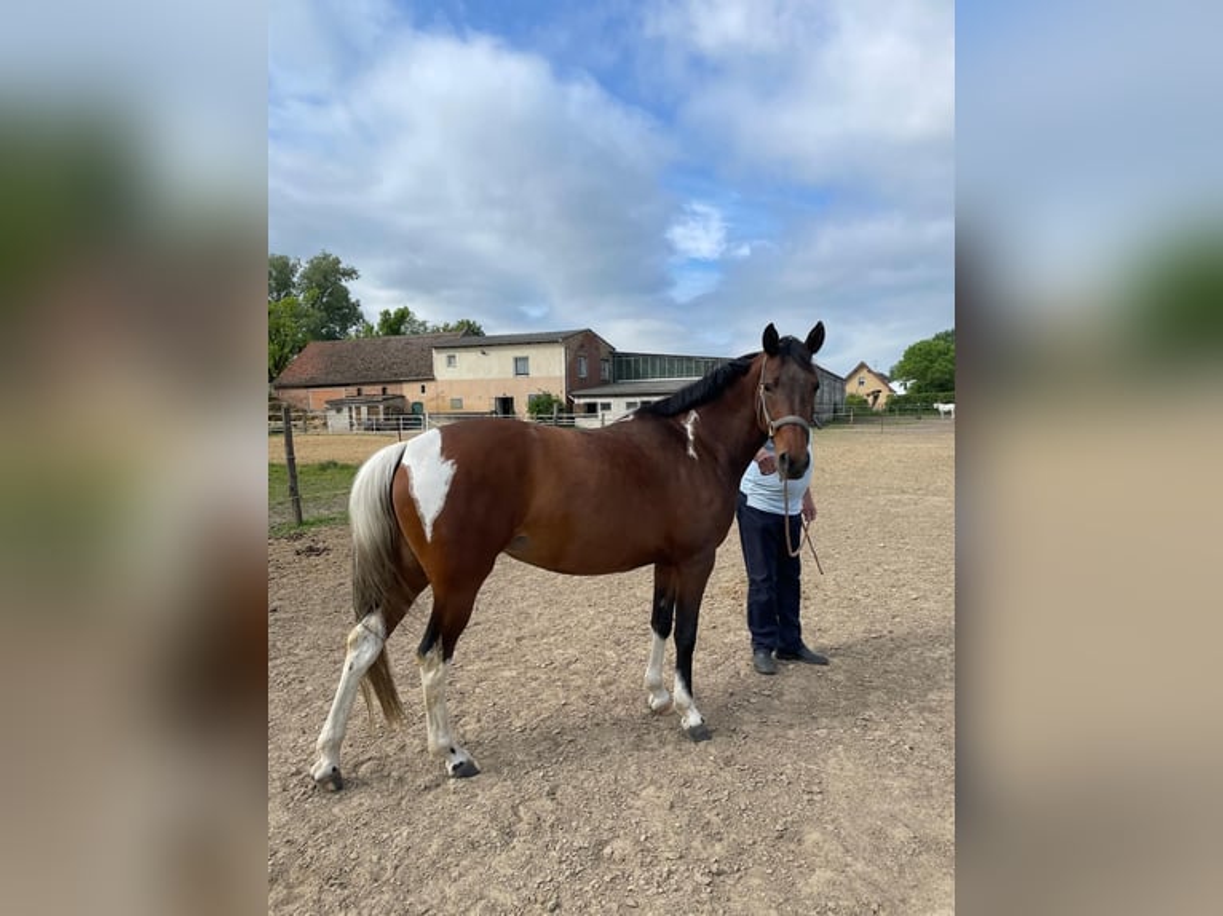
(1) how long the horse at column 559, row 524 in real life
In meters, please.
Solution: 2.2 metres.
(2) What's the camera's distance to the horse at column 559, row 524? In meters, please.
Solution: 2.9 metres.
